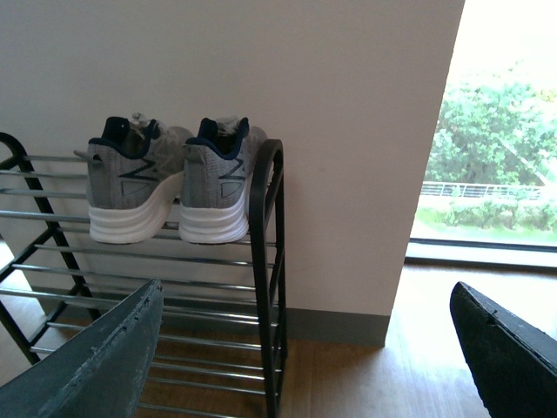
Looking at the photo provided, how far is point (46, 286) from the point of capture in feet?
2.878

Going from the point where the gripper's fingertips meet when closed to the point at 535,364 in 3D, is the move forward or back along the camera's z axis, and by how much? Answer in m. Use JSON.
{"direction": "back", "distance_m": 0.030}

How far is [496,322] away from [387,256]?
2.070 feet

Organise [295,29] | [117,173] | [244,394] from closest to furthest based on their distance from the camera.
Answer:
[117,173]
[295,29]
[244,394]

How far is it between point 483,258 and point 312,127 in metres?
0.917

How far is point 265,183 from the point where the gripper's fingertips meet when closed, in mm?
322

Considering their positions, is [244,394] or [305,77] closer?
[305,77]

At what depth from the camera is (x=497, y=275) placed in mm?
1111

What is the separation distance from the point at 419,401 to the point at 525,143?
0.827 metres

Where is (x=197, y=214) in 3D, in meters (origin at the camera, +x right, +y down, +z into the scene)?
(-0.084, 0.002, 0.362)

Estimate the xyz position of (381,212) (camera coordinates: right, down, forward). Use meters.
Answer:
(0.188, -0.002, 0.632)

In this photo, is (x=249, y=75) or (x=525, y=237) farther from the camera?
(x=525, y=237)

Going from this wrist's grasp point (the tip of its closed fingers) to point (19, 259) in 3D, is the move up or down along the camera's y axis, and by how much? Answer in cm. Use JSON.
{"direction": "down", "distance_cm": 6.9}

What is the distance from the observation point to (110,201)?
365 millimetres

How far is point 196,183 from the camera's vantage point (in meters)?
0.347

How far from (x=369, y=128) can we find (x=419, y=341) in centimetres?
60.3

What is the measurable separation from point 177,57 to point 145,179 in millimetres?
244

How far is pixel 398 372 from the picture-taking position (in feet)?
2.631

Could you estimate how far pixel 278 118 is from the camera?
1.813 ft

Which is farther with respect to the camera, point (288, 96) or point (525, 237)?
point (525, 237)

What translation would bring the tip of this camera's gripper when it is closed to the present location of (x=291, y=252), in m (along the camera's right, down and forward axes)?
(0.019, 0.056, 0.598)

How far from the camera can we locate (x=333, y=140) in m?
0.564

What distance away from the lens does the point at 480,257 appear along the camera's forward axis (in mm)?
1158

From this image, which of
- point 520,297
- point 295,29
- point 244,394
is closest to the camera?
point 295,29

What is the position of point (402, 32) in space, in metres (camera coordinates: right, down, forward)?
(0.169, -0.246, 0.469)

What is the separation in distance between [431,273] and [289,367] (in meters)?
0.575

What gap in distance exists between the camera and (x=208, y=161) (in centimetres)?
33.9
